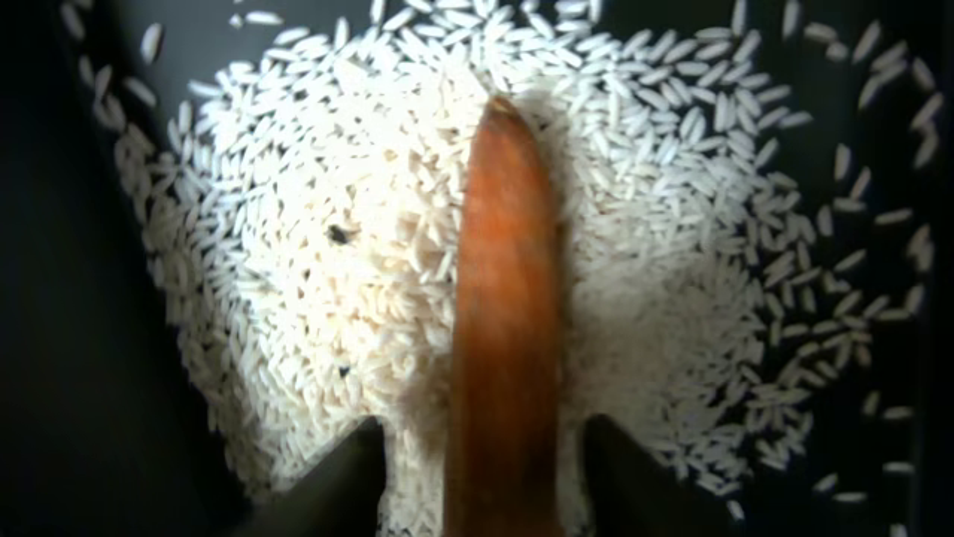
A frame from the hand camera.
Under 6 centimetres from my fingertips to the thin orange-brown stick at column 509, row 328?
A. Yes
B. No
A.
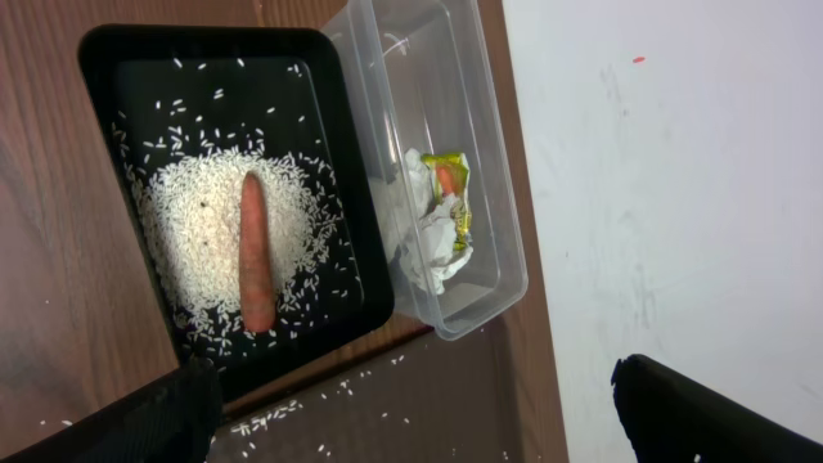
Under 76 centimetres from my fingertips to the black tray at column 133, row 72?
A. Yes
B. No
A.
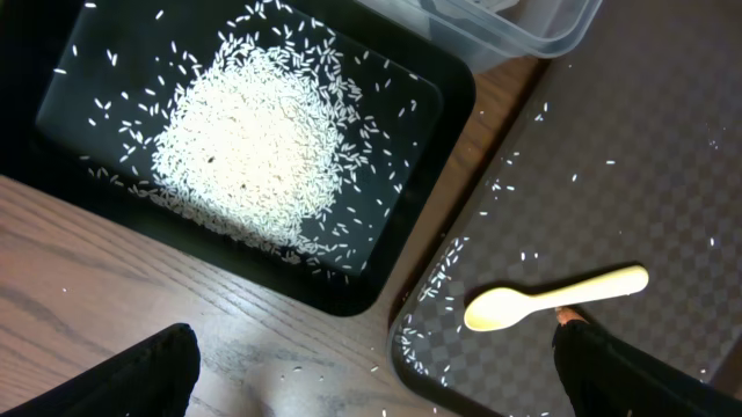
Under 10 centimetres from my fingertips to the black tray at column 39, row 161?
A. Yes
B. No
B.
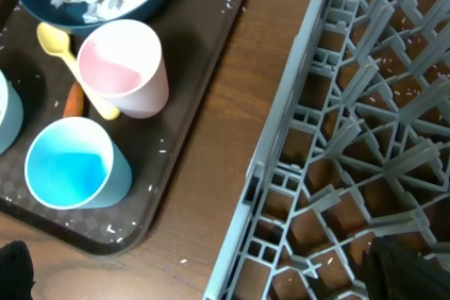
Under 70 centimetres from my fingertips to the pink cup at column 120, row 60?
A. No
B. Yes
B.
